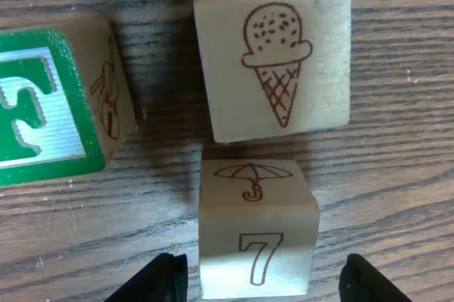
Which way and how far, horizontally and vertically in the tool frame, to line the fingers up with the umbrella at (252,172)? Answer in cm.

right by 0.1 centimetres; up by 2.3 centimetres

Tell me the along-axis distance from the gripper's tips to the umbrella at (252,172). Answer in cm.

1.7 centimetres

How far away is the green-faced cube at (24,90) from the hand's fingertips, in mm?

70 millimetres

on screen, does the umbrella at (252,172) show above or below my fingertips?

above

